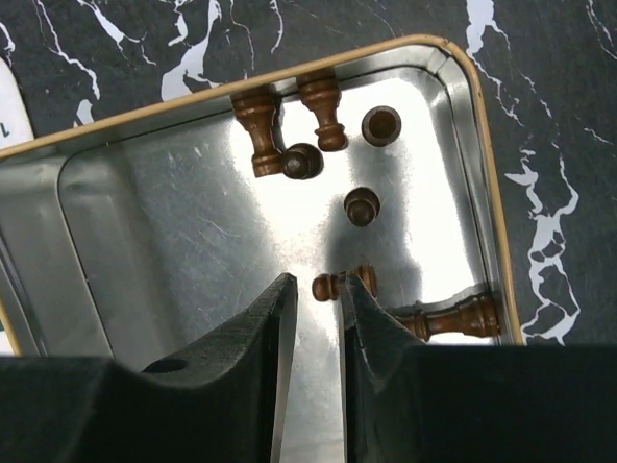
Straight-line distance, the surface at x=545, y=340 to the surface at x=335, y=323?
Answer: 98 millimetres
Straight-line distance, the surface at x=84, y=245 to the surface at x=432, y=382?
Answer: 216 millimetres
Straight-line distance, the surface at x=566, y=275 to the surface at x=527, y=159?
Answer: 56 millimetres
